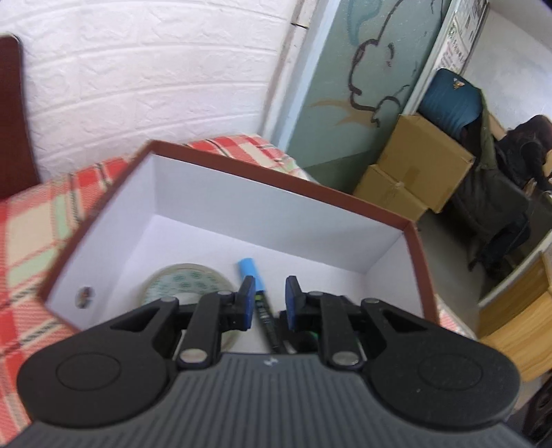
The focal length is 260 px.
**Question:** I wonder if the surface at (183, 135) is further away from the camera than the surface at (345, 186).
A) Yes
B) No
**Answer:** B) No

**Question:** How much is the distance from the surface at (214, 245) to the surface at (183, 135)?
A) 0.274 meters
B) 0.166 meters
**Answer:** A) 0.274 meters

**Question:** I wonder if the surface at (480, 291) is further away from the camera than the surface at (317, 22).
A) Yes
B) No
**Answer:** A) Yes

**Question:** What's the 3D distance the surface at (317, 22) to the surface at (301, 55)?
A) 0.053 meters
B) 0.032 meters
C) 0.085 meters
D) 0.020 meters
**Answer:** C) 0.085 meters

